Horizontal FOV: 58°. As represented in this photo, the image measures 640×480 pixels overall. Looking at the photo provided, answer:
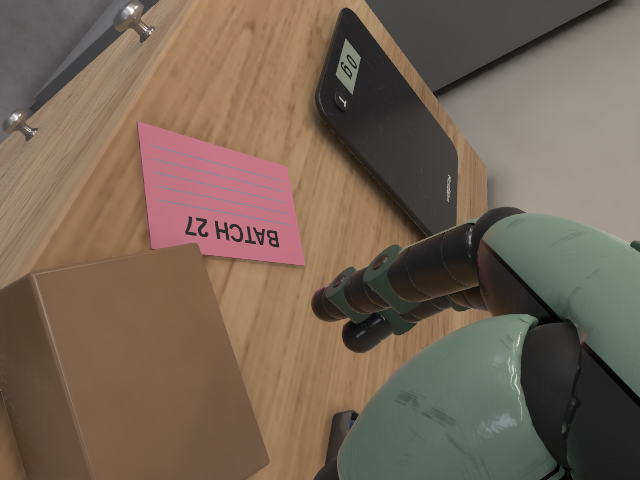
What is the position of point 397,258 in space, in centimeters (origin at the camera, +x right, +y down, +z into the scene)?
(1.9, 0.5, 14.6)

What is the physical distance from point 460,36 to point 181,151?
0.71 m

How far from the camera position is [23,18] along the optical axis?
127.6 cm

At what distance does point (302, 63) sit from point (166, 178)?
0.706 ft

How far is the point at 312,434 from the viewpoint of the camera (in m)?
0.36

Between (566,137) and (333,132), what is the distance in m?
0.41

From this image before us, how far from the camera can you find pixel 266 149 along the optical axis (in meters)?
0.42

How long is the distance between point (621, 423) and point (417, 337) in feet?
1.47

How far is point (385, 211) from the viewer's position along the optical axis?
0.53m

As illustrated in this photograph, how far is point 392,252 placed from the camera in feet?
0.50

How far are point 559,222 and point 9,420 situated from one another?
22.1 cm

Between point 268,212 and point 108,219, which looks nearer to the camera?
point 108,219

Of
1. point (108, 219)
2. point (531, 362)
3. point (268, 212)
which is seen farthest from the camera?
point (268, 212)

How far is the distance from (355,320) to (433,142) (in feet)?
1.59

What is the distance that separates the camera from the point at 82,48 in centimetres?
113.7

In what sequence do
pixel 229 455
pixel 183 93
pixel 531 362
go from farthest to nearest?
1. pixel 183 93
2. pixel 229 455
3. pixel 531 362

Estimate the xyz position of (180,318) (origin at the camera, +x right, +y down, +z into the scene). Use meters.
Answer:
(-0.060, 0.034, 0.252)

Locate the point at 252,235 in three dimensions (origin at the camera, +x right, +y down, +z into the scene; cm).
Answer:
(-4.3, -0.3, 37.4)

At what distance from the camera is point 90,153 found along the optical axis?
31.8 cm

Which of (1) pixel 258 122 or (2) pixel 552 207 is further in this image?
(2) pixel 552 207

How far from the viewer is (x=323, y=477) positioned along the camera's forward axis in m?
0.09

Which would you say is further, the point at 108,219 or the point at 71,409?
the point at 108,219

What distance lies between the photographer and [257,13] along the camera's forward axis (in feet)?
1.53
